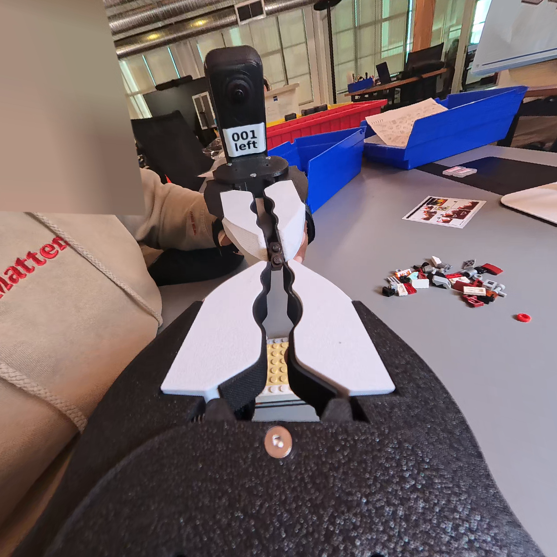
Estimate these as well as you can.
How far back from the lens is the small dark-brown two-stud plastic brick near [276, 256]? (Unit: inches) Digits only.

5.6

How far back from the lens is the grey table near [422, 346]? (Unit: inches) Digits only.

8.0

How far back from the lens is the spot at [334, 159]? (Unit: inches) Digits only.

19.0

